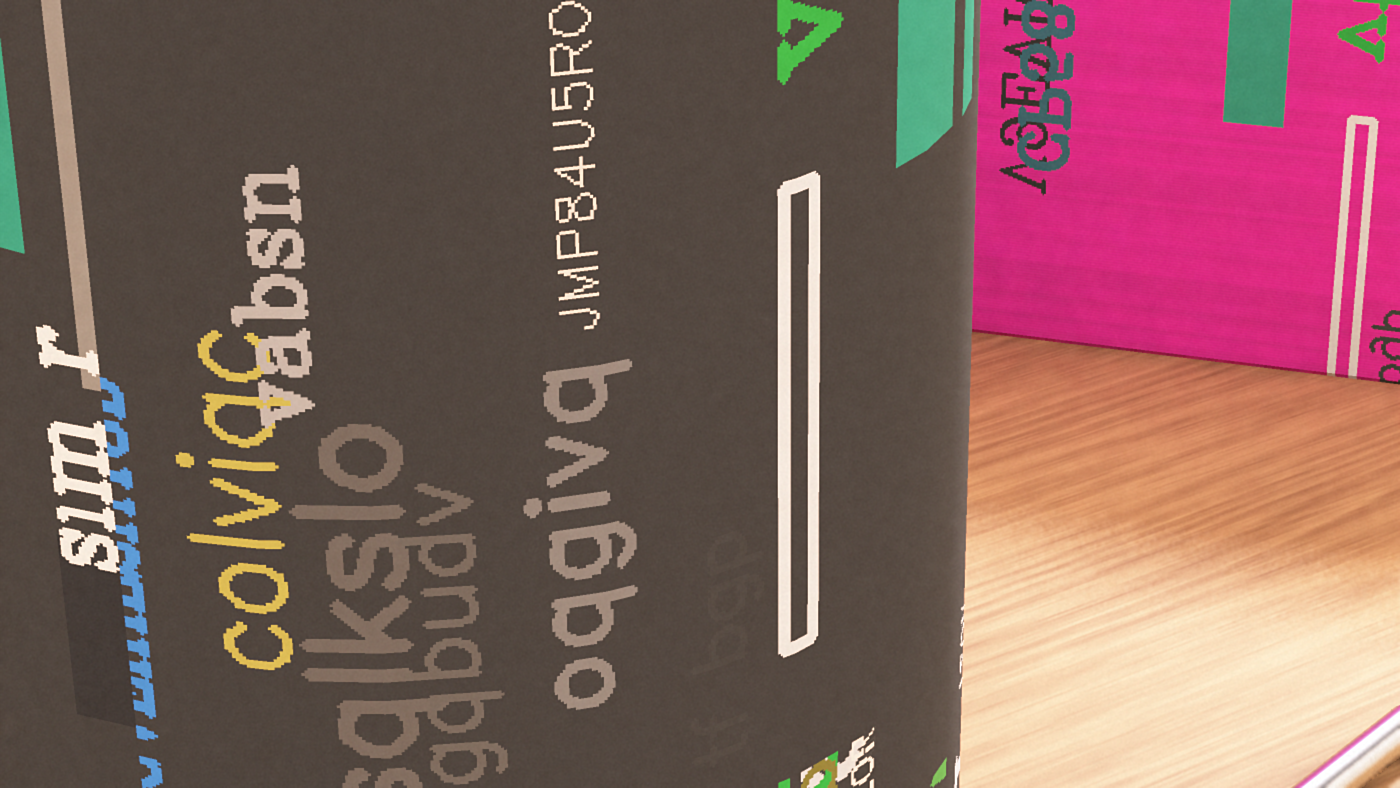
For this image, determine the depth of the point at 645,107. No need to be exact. Approx. 19 centimeters
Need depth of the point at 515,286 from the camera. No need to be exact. Approx. 19 centimeters
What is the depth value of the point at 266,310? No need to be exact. Approx. 19 centimeters
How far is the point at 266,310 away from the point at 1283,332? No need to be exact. Approx. 26 centimeters
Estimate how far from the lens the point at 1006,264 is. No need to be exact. Approx. 43 centimeters
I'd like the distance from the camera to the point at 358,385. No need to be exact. Approx. 19 centimeters
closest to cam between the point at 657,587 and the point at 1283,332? The point at 657,587
